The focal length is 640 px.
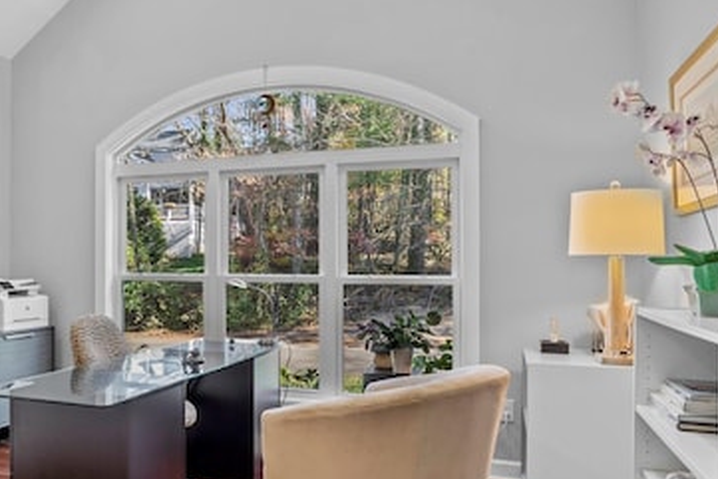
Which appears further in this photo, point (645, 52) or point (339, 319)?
point (339, 319)

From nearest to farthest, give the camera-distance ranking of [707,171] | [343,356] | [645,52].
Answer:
[707,171] → [645,52] → [343,356]

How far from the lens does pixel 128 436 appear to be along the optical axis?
2.12m

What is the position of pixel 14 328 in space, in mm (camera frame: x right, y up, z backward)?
(-2273, -589, -3945)

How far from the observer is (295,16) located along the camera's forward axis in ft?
13.2

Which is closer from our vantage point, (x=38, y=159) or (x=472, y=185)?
(x=472, y=185)

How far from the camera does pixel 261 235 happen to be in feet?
13.8

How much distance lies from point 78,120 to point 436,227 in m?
2.64

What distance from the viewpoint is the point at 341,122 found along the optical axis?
4.05m

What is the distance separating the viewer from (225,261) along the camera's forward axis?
14.0ft

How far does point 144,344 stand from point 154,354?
1293 millimetres

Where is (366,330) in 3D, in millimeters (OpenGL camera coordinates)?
(36, -568, -3935)

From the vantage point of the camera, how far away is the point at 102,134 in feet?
14.4

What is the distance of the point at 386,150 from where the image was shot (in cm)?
393

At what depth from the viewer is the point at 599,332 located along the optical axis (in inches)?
129

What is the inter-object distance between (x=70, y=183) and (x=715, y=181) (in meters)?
3.88

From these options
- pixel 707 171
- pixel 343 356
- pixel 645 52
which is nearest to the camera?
pixel 707 171

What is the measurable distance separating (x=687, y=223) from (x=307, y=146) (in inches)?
85.9

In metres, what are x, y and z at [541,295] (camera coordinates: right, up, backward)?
(0.98, -0.31, -3.60)

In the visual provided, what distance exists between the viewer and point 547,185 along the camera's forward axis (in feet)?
11.9

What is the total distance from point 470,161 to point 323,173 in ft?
3.02

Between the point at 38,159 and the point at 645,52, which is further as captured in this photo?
the point at 38,159

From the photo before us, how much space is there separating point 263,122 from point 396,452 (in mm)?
2723
